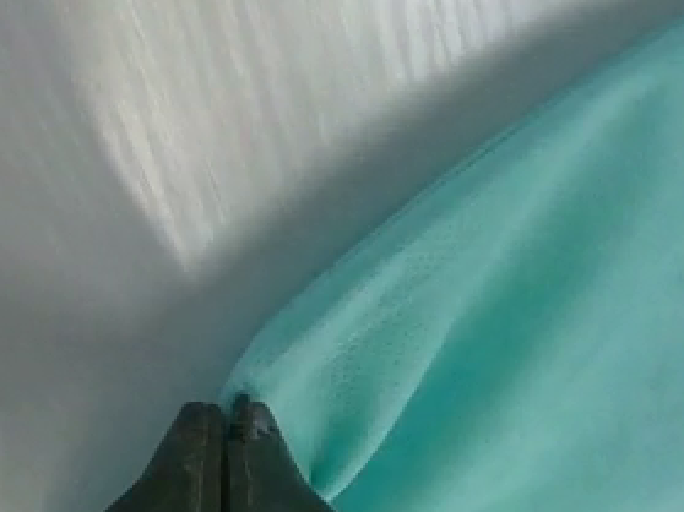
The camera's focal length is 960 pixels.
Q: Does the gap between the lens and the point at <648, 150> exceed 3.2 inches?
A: Yes.
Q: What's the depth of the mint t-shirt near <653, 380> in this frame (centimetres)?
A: 19.3 centimetres.
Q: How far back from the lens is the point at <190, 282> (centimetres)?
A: 14.9 centimetres.
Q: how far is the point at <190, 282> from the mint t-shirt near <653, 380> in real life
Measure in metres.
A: 0.097 metres.
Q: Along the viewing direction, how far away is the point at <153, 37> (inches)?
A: 5.1 inches.
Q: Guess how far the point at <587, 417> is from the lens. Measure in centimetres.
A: 18.9 centimetres.
